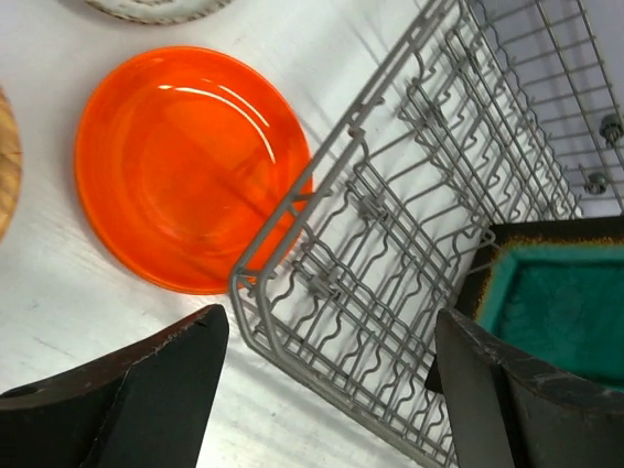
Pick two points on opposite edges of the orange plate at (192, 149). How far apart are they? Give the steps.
True size ≈ 14.4 cm
Edges: (118, 257), (242, 62)
Size in pixels = √((242 - 118)² + (257 - 62)²) = 231 px
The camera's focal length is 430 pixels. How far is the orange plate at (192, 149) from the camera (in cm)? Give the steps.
Depth = focal length · true size / size in pixels = 430 · 14.4 / 231 = 26.8 cm
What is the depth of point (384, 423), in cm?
39.2
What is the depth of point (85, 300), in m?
0.252
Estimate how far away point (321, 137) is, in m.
0.348
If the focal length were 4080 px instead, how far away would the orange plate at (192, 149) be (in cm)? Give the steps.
Depth = focal length · true size / size in pixels = 4080 · 14.4 / 231 = 254.3 cm
